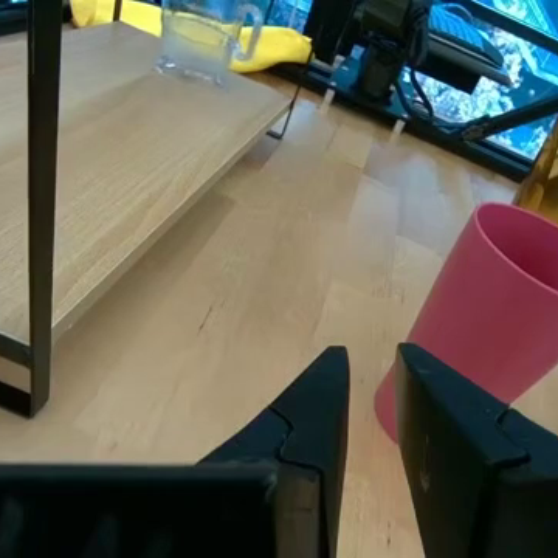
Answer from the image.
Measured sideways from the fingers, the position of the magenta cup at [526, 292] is 2.8 inches right.
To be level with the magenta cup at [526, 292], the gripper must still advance 3.7 inches.
